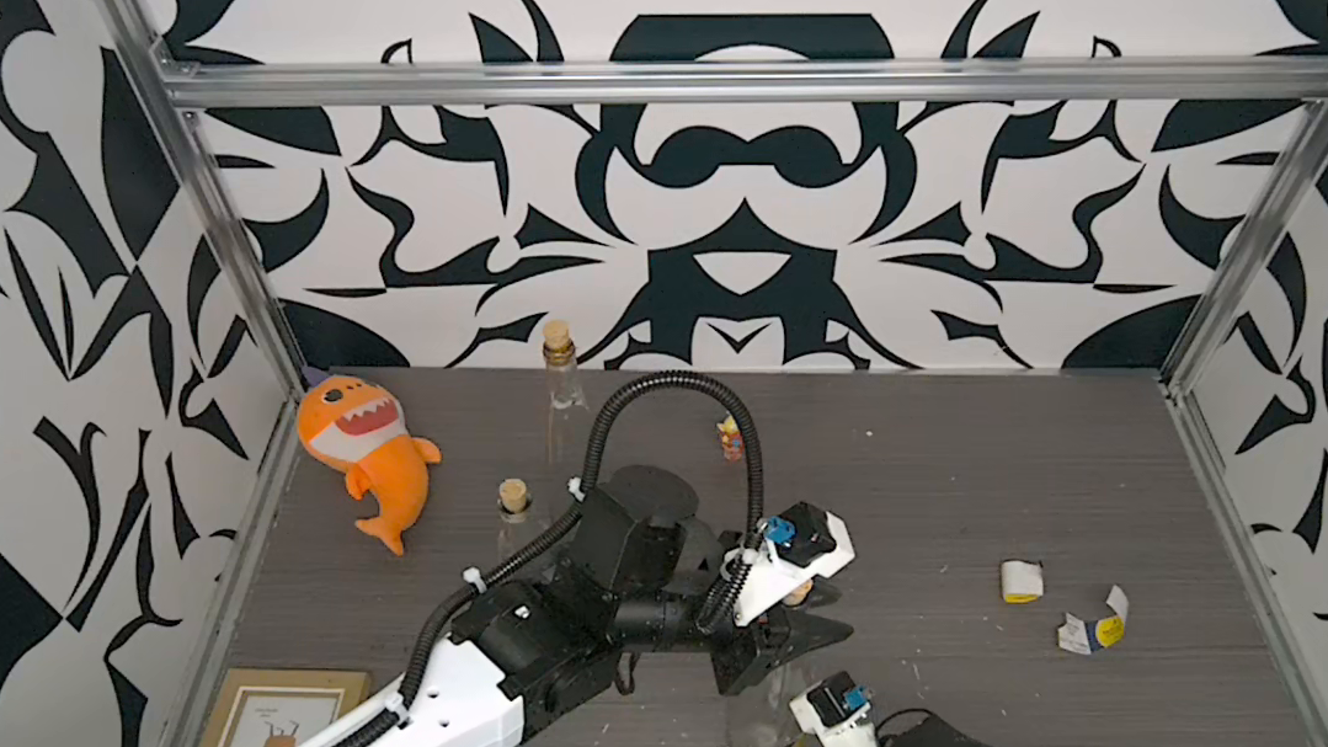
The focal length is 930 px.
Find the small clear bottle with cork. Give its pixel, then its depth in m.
(515, 495), 0.765 m
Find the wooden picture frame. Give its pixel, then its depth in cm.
(256, 711), 92.3 cm
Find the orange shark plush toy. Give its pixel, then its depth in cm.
(379, 460), 106.1 cm
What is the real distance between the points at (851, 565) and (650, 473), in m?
0.142
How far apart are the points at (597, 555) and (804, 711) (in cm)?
25.5
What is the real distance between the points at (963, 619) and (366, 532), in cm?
66.0
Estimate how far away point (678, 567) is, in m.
0.599
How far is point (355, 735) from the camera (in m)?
0.467
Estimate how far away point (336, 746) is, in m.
0.461
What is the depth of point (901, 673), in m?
0.975
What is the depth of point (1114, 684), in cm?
96.3
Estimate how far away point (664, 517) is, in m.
0.558
